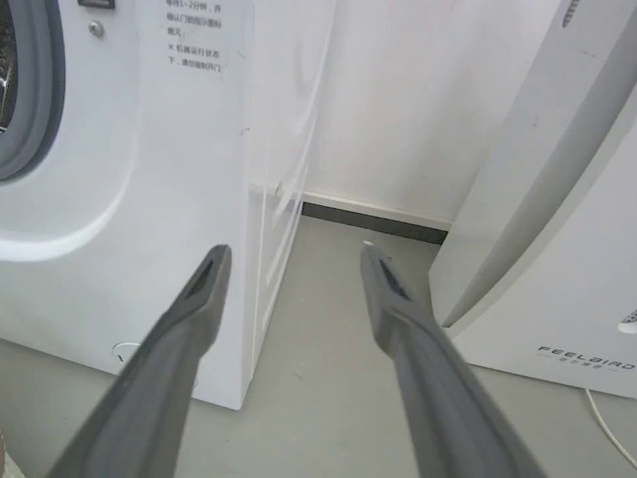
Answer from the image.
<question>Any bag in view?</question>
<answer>no</answer>
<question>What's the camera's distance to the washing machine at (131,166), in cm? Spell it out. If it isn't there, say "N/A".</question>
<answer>twenty-one centimetres</answer>
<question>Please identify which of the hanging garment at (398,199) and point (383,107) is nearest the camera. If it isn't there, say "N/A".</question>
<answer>N/A</answer>
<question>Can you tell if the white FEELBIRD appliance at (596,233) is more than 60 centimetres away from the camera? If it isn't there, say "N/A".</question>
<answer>no</answer>
